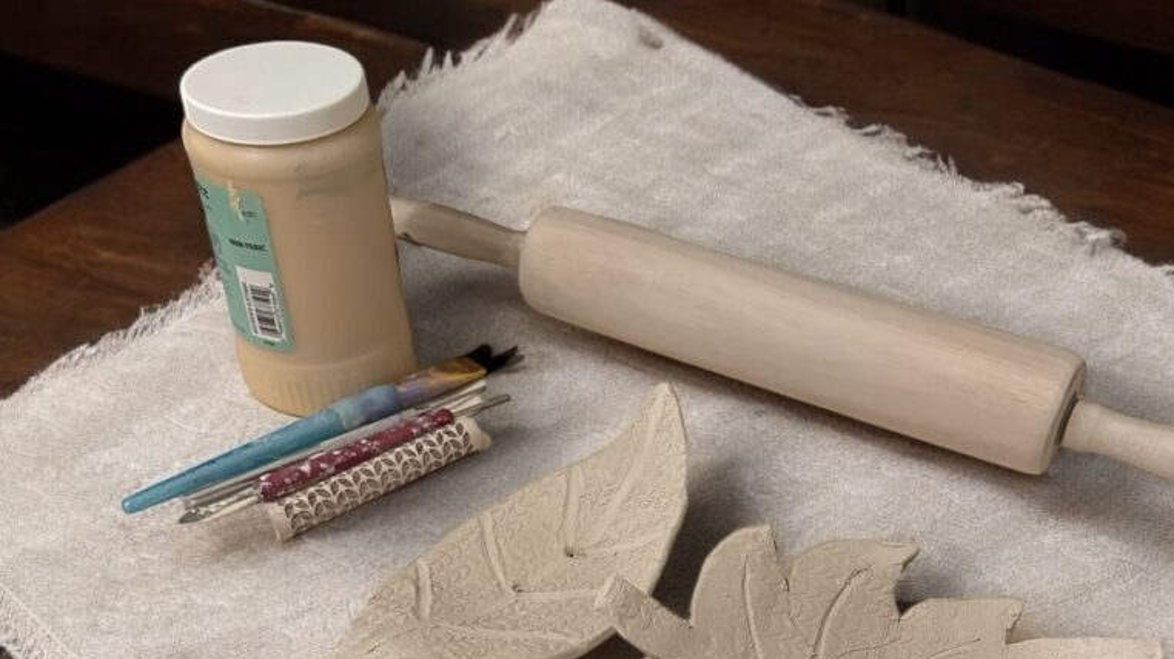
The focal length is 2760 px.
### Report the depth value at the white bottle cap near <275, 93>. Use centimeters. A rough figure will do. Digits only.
108

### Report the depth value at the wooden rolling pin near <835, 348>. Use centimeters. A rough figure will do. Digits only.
113

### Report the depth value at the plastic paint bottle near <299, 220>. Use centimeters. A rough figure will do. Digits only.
110

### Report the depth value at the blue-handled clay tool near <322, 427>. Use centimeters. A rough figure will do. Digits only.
113

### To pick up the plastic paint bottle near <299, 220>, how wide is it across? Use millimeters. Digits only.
72

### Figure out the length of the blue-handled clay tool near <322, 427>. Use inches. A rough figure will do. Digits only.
7

